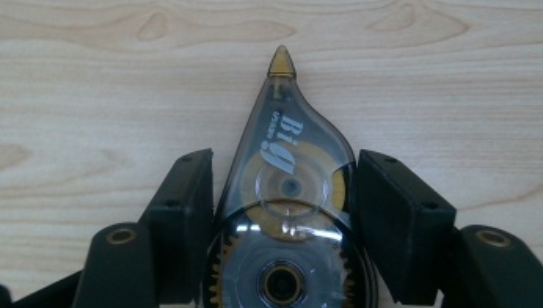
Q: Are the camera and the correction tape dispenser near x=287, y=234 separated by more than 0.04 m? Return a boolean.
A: True
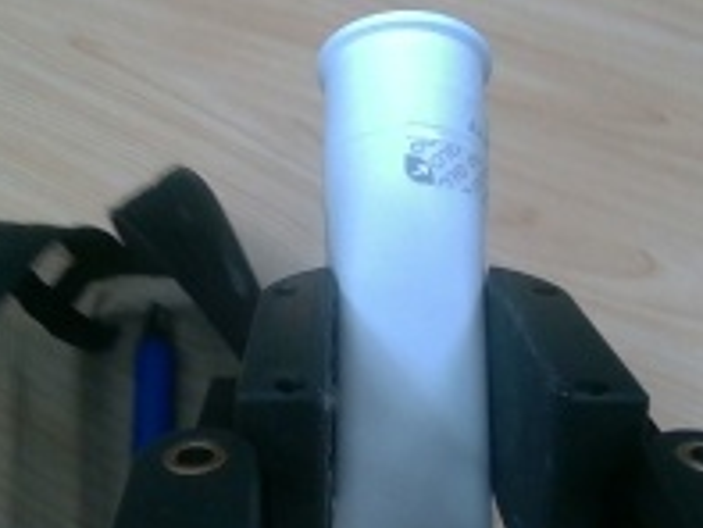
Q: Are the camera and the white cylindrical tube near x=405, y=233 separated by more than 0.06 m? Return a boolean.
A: True
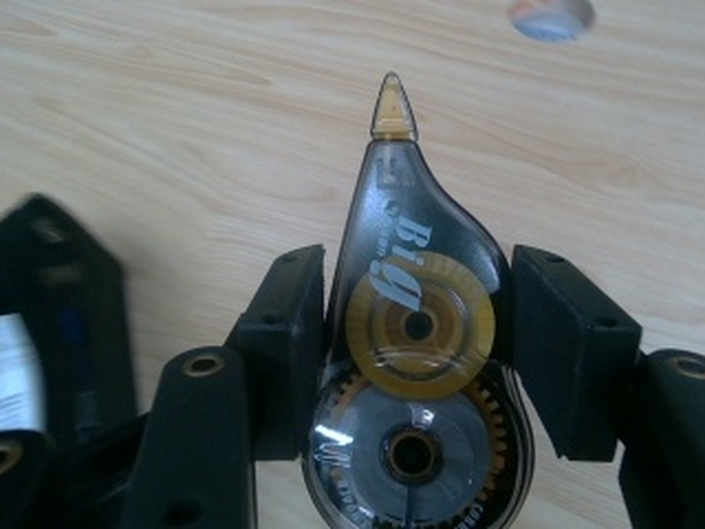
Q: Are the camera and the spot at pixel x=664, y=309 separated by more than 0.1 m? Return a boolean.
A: True
